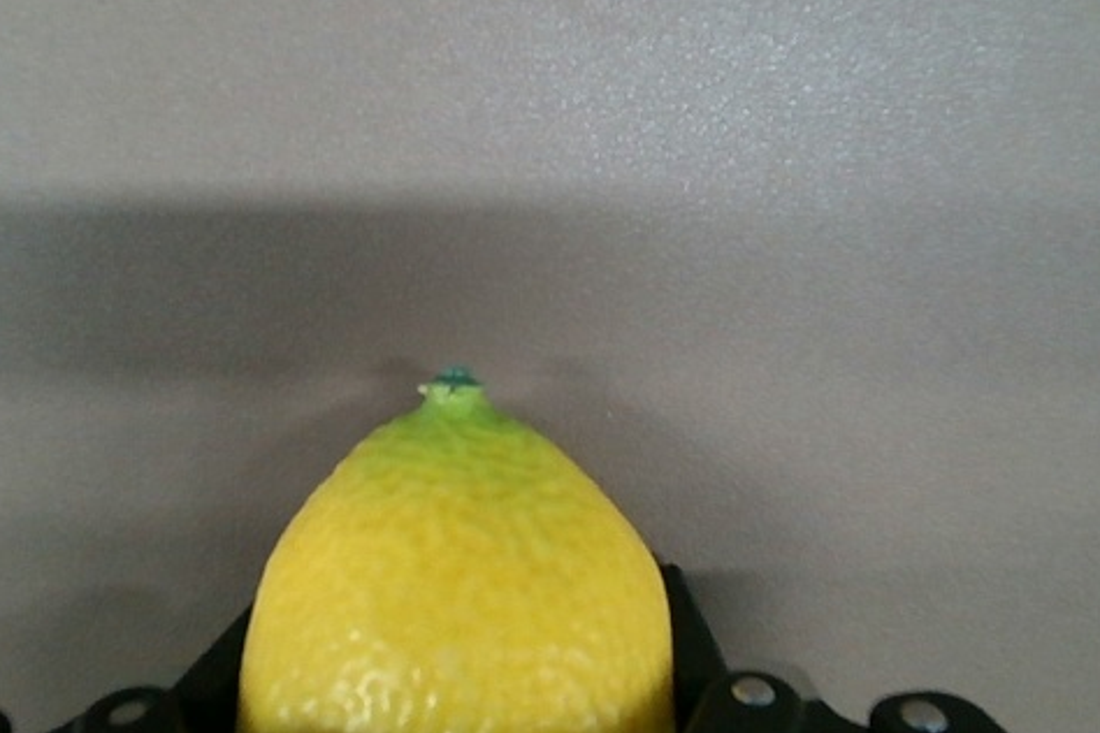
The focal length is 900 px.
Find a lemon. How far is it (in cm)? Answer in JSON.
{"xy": [456, 652], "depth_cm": 10.2}
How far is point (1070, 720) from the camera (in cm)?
15.7
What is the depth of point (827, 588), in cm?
15.3
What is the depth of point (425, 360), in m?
0.148
